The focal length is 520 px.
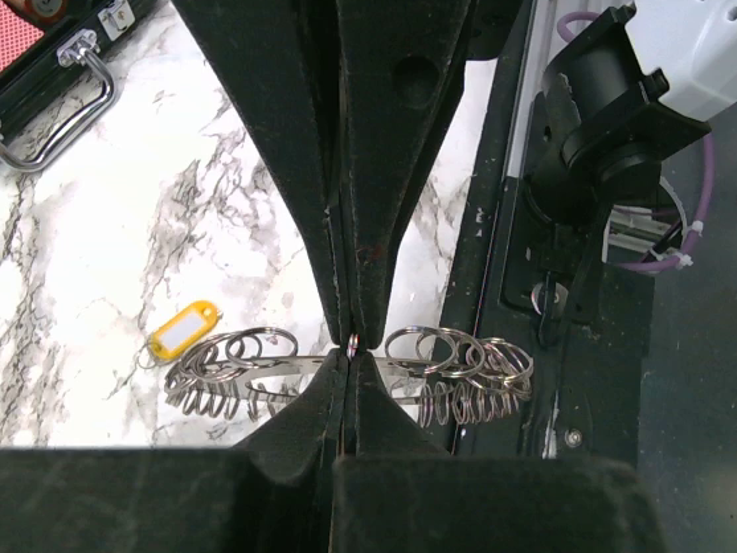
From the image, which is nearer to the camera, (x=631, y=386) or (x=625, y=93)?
(x=625, y=93)

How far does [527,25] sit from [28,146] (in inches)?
17.06

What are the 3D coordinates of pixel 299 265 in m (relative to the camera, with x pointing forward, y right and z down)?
(0.374, -0.049, -0.008)

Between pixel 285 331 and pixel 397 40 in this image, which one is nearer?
pixel 397 40

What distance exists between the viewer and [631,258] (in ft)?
1.321

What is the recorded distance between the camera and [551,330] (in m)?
0.368

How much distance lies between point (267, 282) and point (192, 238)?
0.064 metres

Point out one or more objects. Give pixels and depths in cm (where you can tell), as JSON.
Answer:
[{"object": "yellow-tagged key", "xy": [183, 331], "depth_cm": 34.5}, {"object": "keyring", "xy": [463, 371]}]

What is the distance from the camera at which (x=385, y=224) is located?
0.108 m

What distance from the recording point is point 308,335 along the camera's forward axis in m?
0.355

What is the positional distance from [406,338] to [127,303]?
19.2 centimetres

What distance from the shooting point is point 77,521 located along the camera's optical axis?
0.101 ft

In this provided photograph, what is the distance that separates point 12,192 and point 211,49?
1.226ft

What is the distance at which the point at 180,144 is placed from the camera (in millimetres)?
402

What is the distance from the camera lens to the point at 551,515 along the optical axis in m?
0.031

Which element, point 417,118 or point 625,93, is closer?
point 417,118

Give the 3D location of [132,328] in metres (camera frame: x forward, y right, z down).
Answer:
(0.346, -0.158, 0.035)

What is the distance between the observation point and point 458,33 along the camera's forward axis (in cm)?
7.6
